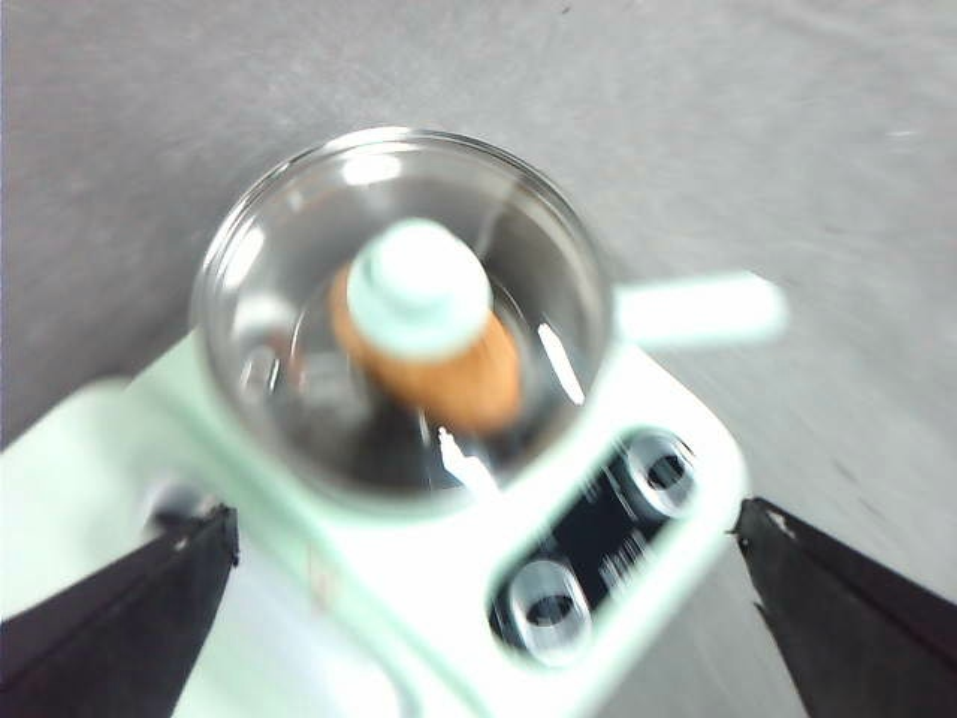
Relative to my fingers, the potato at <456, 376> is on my left.
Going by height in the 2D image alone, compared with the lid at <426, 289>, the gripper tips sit lower.
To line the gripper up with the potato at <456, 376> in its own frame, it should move 1.4 cm left and 2.6 cm down.
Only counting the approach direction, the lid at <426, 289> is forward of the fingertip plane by 11.0 cm.
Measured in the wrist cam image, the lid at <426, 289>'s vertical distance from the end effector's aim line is 1.5 cm up.
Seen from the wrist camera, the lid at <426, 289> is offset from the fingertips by 2.2 cm left.
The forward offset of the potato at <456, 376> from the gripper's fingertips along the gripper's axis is 13.6 cm.
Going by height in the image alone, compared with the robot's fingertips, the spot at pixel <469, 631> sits lower.
